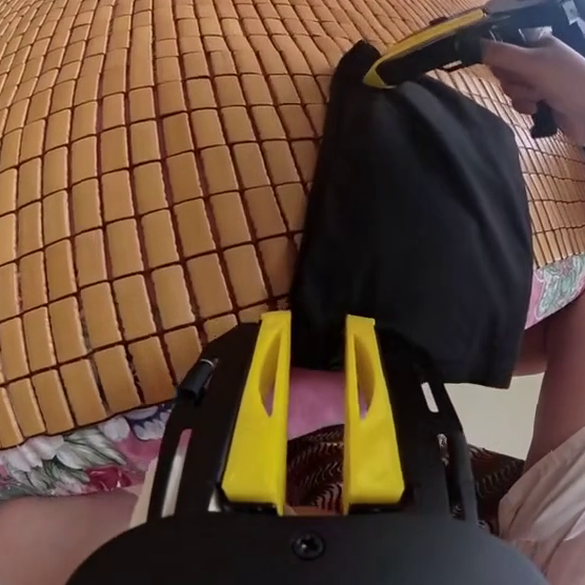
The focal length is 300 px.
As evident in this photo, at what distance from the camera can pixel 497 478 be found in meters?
0.269

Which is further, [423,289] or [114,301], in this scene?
[423,289]

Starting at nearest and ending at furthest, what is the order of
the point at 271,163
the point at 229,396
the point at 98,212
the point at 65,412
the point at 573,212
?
the point at 229,396, the point at 65,412, the point at 98,212, the point at 271,163, the point at 573,212

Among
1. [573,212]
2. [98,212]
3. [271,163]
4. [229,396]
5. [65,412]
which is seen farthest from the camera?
[573,212]

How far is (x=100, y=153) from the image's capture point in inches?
6.59

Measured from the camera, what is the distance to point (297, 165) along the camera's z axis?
0.651 ft

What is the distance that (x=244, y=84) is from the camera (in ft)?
0.665

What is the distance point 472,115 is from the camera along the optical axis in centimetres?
23.3

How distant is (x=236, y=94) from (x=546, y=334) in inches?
18.91

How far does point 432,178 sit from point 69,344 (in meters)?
0.268

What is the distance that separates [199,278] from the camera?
0.167 m

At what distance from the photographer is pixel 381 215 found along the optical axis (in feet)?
0.617

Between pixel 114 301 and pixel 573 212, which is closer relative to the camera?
pixel 114 301

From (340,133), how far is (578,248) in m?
0.350

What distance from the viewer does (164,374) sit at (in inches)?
6.02

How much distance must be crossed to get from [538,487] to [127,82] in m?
0.502

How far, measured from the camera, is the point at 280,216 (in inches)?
7.34

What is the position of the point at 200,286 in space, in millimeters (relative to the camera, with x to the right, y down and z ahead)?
(-53, -4, 166)

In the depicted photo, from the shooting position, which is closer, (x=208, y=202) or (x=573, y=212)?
(x=208, y=202)

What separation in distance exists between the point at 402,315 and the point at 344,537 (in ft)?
0.512

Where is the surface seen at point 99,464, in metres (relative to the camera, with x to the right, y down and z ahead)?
(-0.123, 0.103, 0.143)

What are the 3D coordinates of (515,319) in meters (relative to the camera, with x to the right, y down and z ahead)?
(0.190, 0.020, 0.207)

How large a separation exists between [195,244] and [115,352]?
0.077m
